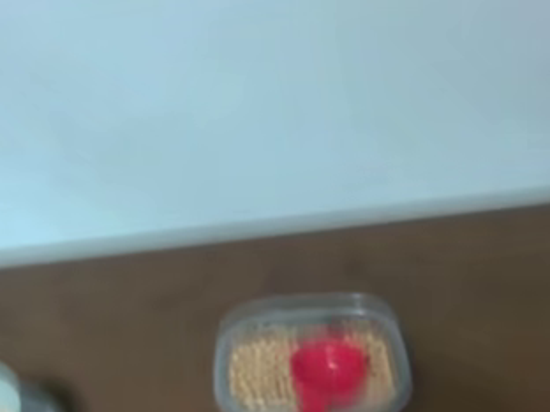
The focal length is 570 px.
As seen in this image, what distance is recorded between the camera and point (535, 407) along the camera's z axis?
0.494 m

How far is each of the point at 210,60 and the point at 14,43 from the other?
0.197 m

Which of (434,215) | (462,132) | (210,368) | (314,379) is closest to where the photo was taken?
(314,379)

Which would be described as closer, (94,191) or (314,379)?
(314,379)

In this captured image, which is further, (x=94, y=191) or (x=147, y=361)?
(x=94, y=191)

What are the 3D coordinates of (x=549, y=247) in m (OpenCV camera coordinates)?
(0.322, 0.049, 0.672)

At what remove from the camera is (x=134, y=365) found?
1.883 feet

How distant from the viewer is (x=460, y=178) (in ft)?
2.353

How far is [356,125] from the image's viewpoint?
66.4 centimetres

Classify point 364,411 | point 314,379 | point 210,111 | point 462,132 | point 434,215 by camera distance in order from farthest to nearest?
1. point 434,215
2. point 462,132
3. point 210,111
4. point 314,379
5. point 364,411

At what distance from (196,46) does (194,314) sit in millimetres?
285

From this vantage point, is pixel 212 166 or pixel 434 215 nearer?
pixel 212 166

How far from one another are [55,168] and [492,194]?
0.536m

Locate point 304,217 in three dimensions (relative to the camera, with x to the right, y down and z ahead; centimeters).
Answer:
(3.7, 1.5, 72.9)

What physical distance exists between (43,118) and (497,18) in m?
0.497

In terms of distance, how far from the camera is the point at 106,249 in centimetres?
72.9

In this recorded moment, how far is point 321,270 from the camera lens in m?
0.670

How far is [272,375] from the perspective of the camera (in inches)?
19.13

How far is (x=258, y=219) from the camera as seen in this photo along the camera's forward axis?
2.372 ft

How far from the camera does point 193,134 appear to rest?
25.64 inches

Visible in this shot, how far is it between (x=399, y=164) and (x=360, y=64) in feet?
0.455

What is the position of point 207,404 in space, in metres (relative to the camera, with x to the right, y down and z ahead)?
(-0.064, 0.186, 0.527)

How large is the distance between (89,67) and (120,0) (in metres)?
0.078
